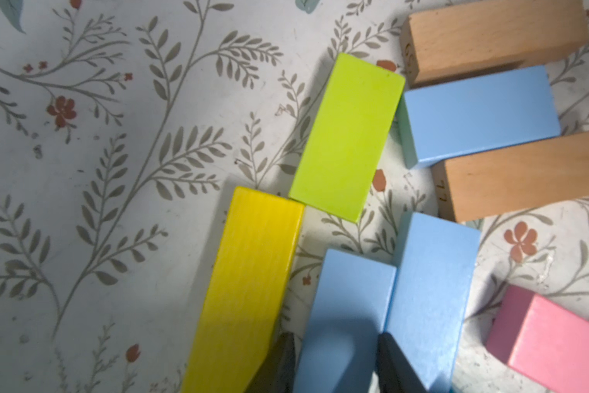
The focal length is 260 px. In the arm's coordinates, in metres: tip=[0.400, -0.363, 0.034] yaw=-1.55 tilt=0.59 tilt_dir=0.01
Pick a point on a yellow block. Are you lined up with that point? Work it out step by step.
Yellow block: at (250, 280)
Spot straight below the gripper: (333, 339)
Error right in the picture: about -0.033 m
Error up in the picture: about 0.021 m
Picture right, in the arm's axes = (cos(yaw), sin(yaw)) = (cos(-1.55), sin(-1.55)) = (0.021, -1.000)
Picture up, in the arm's axes = (-sin(yaw), cos(yaw)) = (1.000, 0.021)
Move = error right * picture right + error up * picture up = -0.033 * (0.021, -1.000) + 0.021 * (1.000, 0.021) = (0.020, 0.033) m
New position = tip + move = (0.400, -0.363) + (0.020, 0.033) = (0.420, -0.330) m
Distance to move = sqrt(0.020^2 + 0.033^2) = 0.039 m
Lined up (within 0.02 m)? 0.039 >= 0.02, so no
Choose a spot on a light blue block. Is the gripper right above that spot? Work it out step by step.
Light blue block: at (345, 299)
Spot straight below the gripper: (333, 339)
Error right in the picture: about 0.004 m
Error up in the picture: about 0.014 m
Picture right, in the arm's axes = (cos(yaw), sin(yaw)) = (cos(-1.55), sin(-1.55)) = (0.021, -1.000)
Picture up, in the arm's axes = (-sin(yaw), cos(yaw)) = (1.000, 0.021)
Move = error right * picture right + error up * picture up = 0.004 * (0.021, -1.000) + 0.014 * (1.000, 0.021) = (0.014, -0.004) m
New position = tip + move = (0.400, -0.363) + (0.014, -0.004) = (0.414, -0.367) m
Distance to move = sqrt(0.014^2 + (-0.004)^2) = 0.015 m
Lined up (within 0.02 m)? 0.015 < 0.02, so yes
